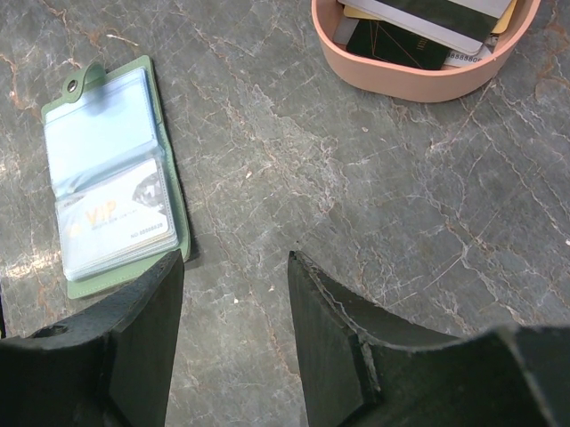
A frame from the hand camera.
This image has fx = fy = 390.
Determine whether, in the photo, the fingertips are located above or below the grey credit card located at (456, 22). Below.
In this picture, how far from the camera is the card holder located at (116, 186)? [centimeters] 26.7 cm.
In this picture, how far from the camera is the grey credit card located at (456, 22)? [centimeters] 20.1 cm.
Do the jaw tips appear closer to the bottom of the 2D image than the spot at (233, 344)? No.
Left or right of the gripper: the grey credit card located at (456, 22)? Right.
